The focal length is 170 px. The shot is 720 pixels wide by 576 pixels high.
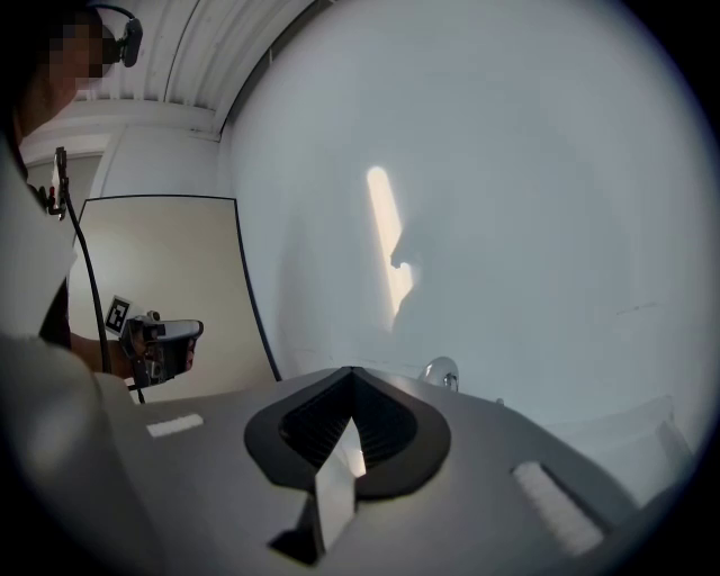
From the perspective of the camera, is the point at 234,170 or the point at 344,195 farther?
the point at 234,170

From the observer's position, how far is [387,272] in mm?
331

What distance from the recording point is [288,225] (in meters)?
0.531

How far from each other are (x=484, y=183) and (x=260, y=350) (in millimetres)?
978

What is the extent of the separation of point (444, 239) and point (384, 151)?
0.722 ft

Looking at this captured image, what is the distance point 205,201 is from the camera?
2.389 ft

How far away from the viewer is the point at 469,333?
246 millimetres

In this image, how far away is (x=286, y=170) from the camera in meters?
0.513

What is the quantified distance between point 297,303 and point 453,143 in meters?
0.579

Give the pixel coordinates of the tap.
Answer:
(441, 372)

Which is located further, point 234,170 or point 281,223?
point 234,170

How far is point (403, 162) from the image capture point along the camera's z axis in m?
0.276

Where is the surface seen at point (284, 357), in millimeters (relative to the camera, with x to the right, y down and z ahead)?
(-314, 326, 685)

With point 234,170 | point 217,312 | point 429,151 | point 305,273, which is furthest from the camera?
point 234,170

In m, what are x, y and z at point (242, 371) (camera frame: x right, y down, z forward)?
(-0.516, 0.405, 0.642)

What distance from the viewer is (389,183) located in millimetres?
300

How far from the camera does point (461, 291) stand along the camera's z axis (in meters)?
0.249

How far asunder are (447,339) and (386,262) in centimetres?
18.2
